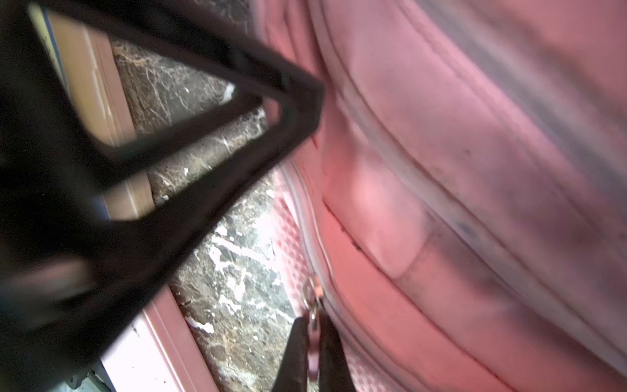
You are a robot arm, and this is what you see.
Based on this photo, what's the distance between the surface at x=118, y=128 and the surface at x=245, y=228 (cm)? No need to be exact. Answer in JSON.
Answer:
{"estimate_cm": 12}
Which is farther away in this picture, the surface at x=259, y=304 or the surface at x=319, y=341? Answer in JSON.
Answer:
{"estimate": "surface at x=259, y=304"}
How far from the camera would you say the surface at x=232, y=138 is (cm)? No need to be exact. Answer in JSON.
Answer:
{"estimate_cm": 15}
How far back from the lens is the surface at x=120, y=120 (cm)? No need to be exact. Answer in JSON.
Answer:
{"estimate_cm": 16}
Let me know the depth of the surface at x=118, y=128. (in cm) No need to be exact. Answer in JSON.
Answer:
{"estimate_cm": 16}
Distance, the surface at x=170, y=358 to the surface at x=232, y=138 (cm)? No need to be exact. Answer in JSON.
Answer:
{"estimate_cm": 17}
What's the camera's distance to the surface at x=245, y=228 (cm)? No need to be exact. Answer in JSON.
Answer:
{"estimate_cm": 16}
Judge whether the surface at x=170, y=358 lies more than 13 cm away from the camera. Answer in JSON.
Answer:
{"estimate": true}
